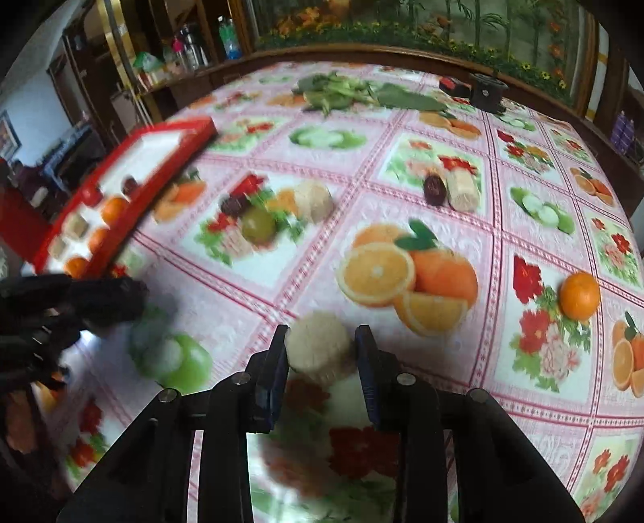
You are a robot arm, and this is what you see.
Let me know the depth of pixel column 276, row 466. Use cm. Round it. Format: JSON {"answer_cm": 9}
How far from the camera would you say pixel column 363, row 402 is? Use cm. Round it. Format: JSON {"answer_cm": 11}
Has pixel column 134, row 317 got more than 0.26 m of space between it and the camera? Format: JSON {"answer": false}
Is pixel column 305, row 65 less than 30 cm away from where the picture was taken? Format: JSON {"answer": false}
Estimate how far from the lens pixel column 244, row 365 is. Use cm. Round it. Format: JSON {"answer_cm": 13}
